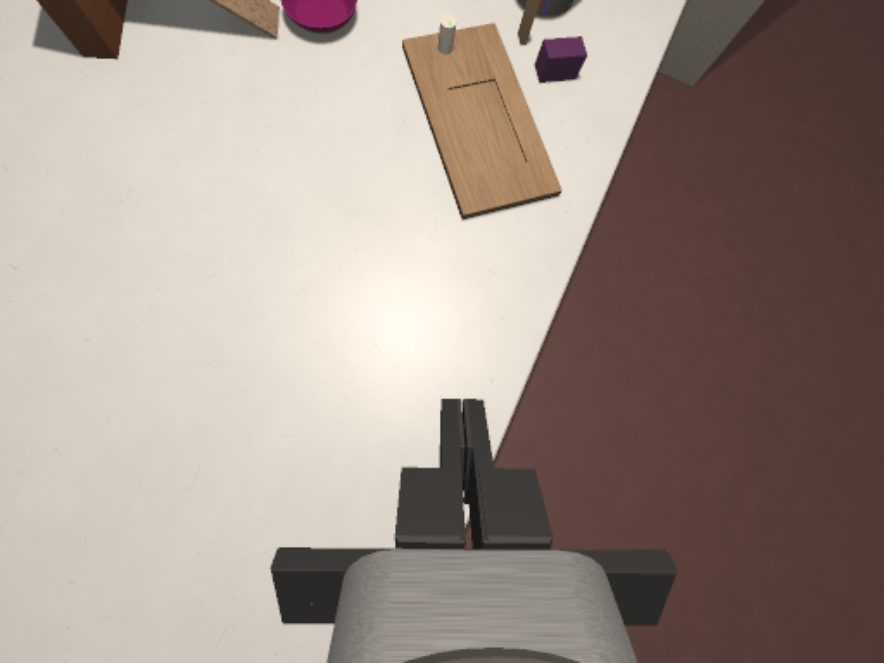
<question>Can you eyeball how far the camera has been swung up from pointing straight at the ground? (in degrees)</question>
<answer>14</answer>
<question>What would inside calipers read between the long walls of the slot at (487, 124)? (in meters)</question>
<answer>0.055</answer>
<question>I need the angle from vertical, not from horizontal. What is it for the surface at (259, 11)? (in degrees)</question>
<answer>52</answer>
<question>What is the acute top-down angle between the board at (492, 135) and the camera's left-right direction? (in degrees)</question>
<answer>73</answer>
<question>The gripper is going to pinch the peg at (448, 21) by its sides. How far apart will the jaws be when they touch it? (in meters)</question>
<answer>0.017</answer>
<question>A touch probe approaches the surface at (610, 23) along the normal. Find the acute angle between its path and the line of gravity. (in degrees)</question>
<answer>0</answer>
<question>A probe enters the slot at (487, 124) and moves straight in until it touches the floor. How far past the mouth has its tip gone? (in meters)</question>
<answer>0.003</answer>
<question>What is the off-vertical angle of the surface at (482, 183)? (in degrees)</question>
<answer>90</answer>
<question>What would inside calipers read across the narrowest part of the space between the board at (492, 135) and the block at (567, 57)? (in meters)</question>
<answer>0.028</answer>
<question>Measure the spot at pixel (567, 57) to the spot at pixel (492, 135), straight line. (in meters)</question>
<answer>0.114</answer>
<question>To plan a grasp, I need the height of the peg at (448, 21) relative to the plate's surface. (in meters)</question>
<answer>0.033</answer>
